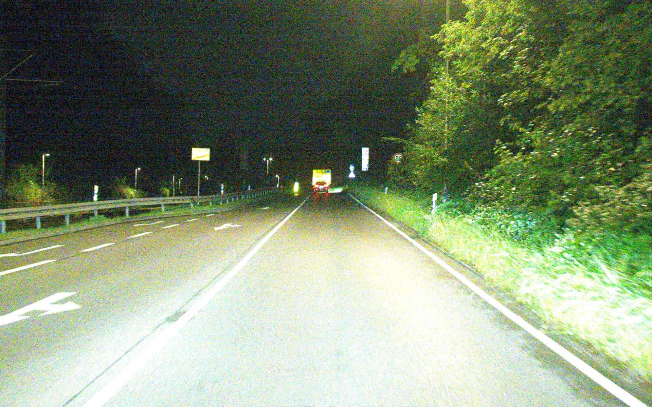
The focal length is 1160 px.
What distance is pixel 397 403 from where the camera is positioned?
25.7 feet

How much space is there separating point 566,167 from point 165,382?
364 inches

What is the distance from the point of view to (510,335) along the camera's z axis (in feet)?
37.3

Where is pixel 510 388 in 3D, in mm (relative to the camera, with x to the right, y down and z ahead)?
(1357, 1364, 8443)

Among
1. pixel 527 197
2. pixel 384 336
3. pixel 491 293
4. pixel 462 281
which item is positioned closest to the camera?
pixel 384 336

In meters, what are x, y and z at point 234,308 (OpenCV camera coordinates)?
(-1.03, 1.25, 13.38)

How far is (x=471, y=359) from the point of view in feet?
32.3

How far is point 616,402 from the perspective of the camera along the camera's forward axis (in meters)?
8.01

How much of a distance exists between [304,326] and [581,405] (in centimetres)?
449

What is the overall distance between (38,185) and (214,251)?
5569 cm

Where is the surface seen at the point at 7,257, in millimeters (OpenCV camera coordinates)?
(-6272, 1155, 23091)

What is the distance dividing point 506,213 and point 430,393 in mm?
14547

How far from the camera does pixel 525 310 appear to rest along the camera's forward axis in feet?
44.5

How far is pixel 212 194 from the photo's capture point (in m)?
57.1

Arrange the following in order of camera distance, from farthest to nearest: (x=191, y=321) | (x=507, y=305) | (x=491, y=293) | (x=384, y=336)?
(x=491, y=293) → (x=507, y=305) → (x=191, y=321) → (x=384, y=336)

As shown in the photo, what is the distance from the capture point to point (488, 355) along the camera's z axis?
10133 mm

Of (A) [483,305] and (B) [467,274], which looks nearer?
(A) [483,305]

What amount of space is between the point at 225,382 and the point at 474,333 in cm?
360

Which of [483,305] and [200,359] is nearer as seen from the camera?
[200,359]

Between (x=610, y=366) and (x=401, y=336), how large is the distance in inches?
88.2

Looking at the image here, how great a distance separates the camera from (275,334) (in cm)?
1121

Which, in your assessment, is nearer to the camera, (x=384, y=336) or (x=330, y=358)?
(x=330, y=358)

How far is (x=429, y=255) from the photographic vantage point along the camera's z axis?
73.9 ft
